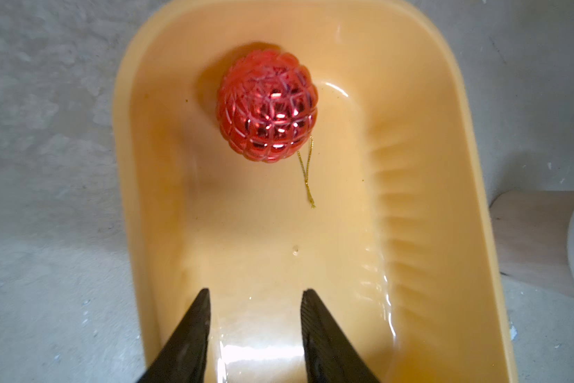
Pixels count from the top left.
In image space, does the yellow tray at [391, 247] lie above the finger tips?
Yep.
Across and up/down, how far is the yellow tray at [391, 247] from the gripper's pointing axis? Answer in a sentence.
In the gripper frame, pointing the fingers straight at the yellow tray at [391, 247] calls for a shift of 10.2 centimetres to the right and 3.9 centimetres down.
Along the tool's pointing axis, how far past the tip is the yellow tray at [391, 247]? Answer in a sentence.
The fingertips would draw level with the yellow tray after a forward move of 7.1 centimetres.
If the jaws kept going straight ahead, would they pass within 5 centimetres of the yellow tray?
Nope
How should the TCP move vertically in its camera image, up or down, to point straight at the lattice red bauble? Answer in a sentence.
Aiming the end effector at the lattice red bauble requires, in the camera image, a move up.
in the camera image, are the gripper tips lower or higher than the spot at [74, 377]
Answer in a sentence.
The gripper tips are higher in the camera image.
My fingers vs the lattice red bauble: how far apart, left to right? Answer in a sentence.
Measured sideways from the fingers, the position of the lattice red bauble is 0.5 centimetres to the right.
